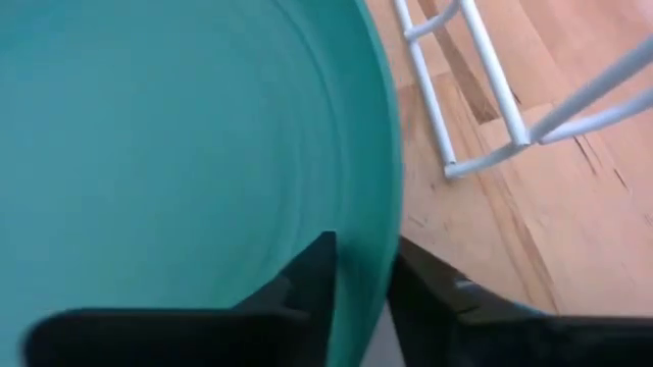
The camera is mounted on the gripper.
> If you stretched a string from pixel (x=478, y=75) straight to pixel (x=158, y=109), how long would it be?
15.3cm
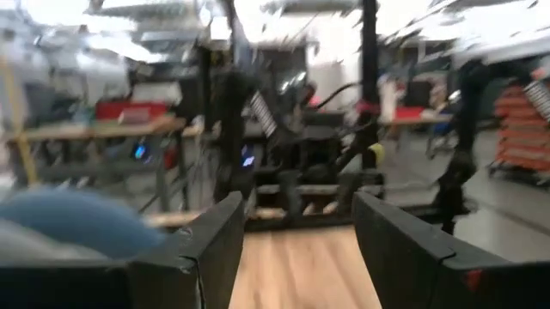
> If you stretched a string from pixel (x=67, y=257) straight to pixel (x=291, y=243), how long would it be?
51.7cm
